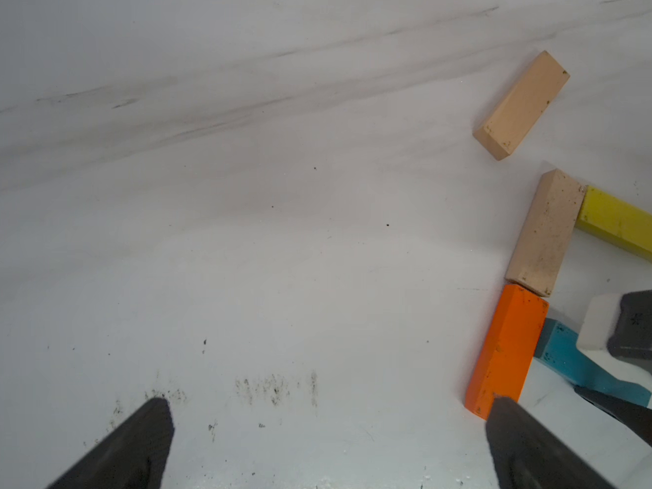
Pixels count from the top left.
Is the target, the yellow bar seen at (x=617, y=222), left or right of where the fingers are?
Right.
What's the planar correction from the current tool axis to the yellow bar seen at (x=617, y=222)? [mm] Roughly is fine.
219 mm to the right / 22 mm down.
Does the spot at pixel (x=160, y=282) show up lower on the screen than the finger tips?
No.
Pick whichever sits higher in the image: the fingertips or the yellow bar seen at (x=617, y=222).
The yellow bar seen at (x=617, y=222).
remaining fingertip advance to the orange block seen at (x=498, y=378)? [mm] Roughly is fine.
96 mm.
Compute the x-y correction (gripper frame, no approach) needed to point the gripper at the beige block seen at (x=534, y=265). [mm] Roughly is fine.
146 mm to the right / 41 mm down.
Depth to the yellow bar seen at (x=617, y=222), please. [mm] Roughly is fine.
254 mm.
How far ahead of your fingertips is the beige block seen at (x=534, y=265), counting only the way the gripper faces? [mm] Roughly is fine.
139 mm.
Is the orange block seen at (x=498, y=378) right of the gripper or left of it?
Right.
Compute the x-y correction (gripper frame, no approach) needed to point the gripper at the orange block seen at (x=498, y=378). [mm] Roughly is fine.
113 mm to the right / 97 mm down.
